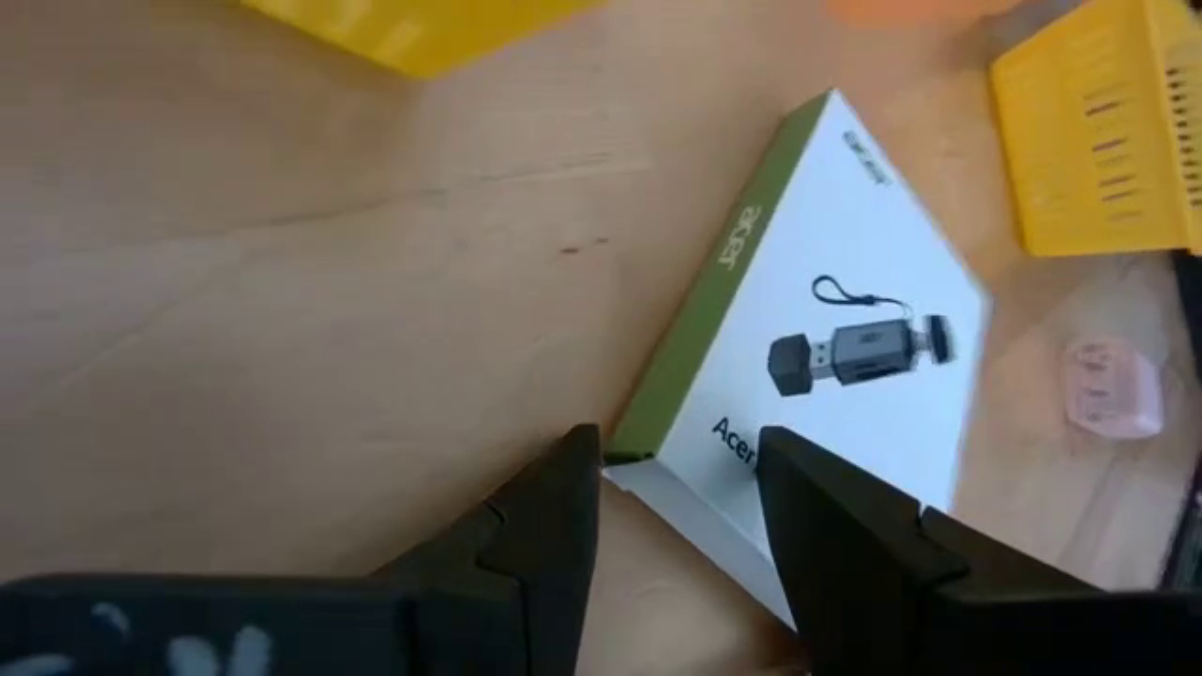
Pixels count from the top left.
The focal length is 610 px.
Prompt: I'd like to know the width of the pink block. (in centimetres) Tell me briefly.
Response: Just about 4.7 cm.

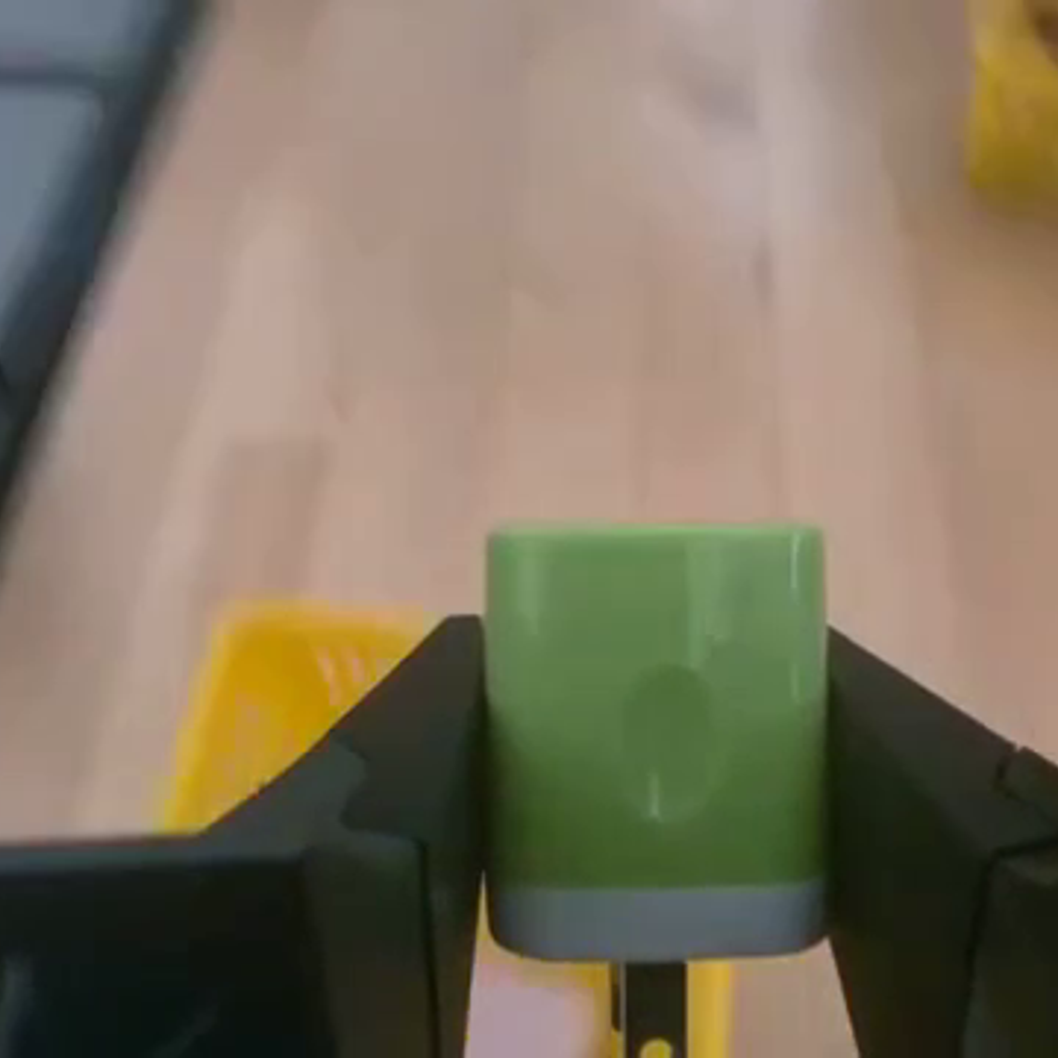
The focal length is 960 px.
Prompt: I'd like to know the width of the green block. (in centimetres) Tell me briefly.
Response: Just about 2.8 cm.

